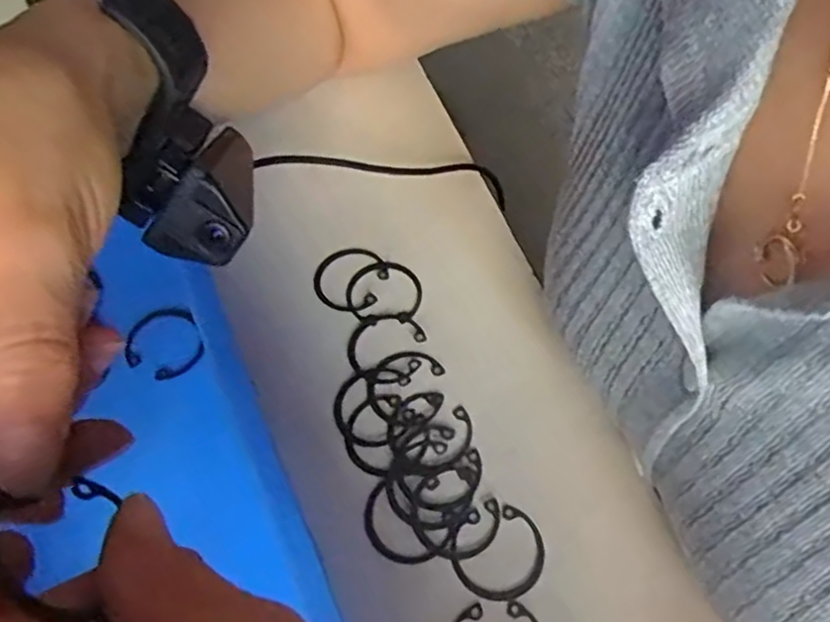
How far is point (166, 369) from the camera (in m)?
0.308
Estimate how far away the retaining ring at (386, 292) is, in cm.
32.5
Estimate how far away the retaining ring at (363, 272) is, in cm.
33.1
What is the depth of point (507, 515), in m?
0.260
